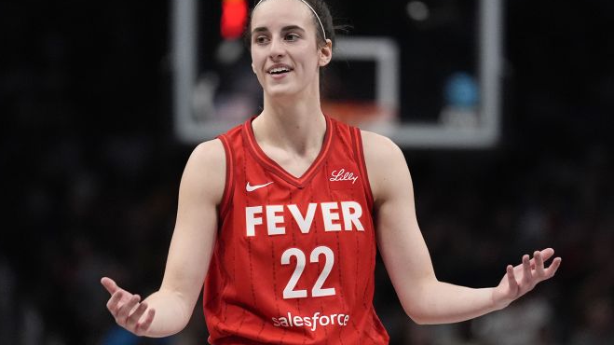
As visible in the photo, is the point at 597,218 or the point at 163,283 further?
the point at 597,218

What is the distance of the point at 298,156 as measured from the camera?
8203 millimetres

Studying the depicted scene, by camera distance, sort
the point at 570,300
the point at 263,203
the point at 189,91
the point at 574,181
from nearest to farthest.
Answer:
1. the point at 263,203
2. the point at 189,91
3. the point at 570,300
4. the point at 574,181

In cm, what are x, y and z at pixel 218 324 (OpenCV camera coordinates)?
(-29, 49, 795)

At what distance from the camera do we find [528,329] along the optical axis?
21435mm

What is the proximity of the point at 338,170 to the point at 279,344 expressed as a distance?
0.68m

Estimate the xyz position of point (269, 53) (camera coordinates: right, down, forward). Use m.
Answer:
(-0.12, -0.39, 7.98)

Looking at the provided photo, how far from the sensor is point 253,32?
8.13 metres

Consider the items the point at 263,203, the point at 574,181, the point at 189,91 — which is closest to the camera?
the point at 263,203

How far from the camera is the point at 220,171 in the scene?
802 centimetres

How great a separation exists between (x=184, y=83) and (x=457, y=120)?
1.94m

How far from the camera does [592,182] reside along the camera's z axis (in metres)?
26.0

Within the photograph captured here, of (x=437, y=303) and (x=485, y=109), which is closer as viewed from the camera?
(x=437, y=303)

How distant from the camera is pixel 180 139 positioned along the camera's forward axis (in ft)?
55.4

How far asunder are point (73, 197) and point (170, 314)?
17.4 meters

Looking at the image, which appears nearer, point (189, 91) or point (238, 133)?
point (238, 133)

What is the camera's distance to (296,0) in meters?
8.11

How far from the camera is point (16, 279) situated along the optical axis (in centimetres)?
2200

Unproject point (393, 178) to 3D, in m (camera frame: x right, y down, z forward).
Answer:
(0.29, 0.02, 8.27)

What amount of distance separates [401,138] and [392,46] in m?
0.74

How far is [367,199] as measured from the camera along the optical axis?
818 centimetres

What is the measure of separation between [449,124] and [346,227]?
30.8 feet

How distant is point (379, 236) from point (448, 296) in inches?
13.3
